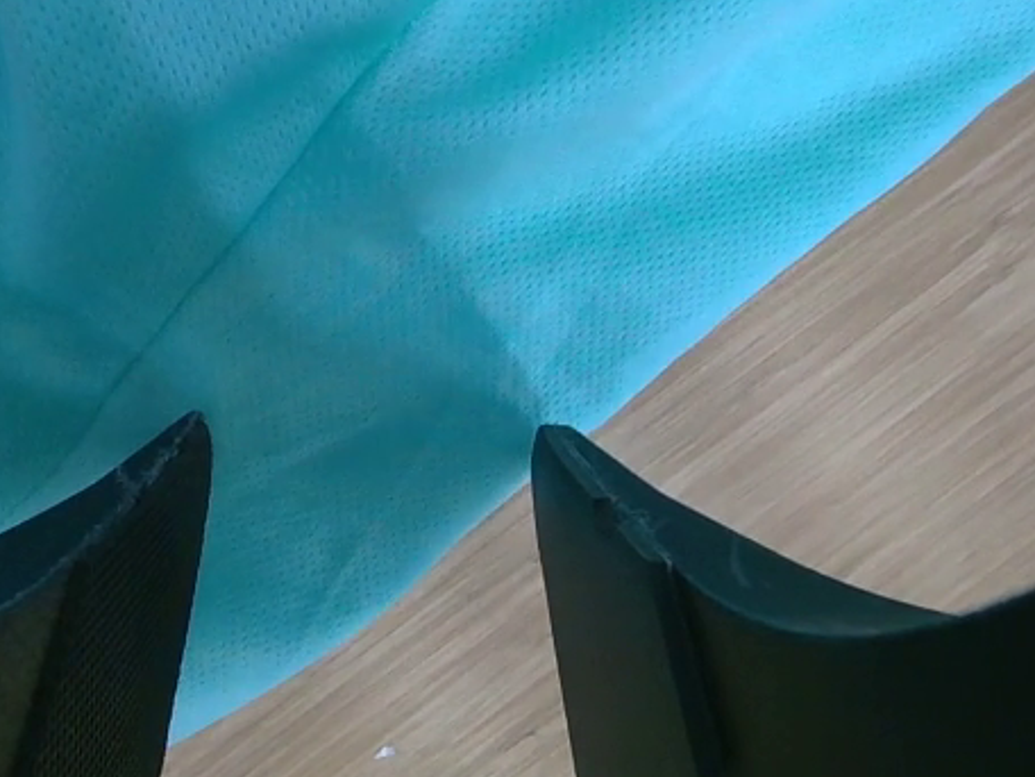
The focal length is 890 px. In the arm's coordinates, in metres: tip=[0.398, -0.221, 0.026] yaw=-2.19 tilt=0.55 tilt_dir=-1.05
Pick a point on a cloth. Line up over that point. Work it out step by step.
Cloth: at (357, 117)
Going straight down, the gripper lands at: (373, 426)
Error right in the image: about -0.003 m
Error up in the image: about 0.052 m
Image right, in the arm's axes = (cos(yaw), sin(yaw)) = (cos(-2.19), sin(-2.19)) = (-0.580, -0.814)
Image up, in the arm's axes = (-sin(yaw), cos(yaw)) = (0.814, -0.580)
Move = error right * image right + error up * image up = -0.003 * (-0.580, -0.814) + 0.052 * (0.814, -0.580) = (0.044, -0.028) m
Goal = tip + move = (0.398, -0.221) + (0.044, -0.028) = (0.442, -0.249) m
Length of the move = sqrt(0.044^2 + (-0.028)^2) = 0.052 m
Lined up to begin with (within 0.02 m)? 0.052 >= 0.02, so no
